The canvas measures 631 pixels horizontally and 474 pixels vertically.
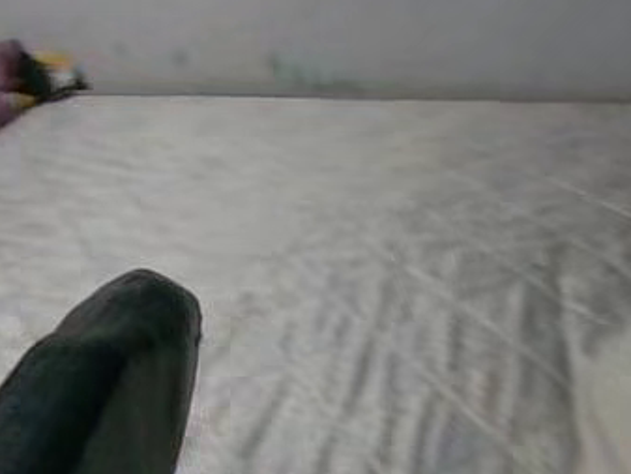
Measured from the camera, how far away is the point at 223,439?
631mm

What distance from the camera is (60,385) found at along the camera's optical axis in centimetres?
6.9

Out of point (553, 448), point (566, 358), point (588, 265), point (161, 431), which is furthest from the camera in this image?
point (588, 265)

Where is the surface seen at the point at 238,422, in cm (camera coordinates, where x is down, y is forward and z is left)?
(15.8, 64.7, 6.5)

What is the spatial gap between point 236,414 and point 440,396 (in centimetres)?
17.6

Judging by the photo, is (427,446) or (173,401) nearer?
(173,401)

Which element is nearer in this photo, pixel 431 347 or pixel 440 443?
pixel 440 443

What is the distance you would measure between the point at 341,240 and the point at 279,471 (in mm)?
365

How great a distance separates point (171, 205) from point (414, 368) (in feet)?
1.59

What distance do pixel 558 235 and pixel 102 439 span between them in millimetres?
846

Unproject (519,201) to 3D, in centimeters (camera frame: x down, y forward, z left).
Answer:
(-4.4, 93.9, -25.5)

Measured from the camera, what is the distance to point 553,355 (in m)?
0.68

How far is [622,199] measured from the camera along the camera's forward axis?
911 millimetres

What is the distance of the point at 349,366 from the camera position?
69.7 centimetres

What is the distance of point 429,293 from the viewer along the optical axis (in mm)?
788

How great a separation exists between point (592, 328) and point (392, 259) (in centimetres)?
24.0

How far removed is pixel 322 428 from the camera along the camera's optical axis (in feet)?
2.06

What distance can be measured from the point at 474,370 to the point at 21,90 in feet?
3.65

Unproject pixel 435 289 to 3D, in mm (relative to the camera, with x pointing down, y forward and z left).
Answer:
(56, 791, -126)

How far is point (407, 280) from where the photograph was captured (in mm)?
815

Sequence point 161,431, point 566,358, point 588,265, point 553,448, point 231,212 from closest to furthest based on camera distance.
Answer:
point 161,431 → point 553,448 → point 566,358 → point 588,265 → point 231,212

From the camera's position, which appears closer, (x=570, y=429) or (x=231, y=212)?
(x=570, y=429)

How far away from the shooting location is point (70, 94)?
1529 millimetres
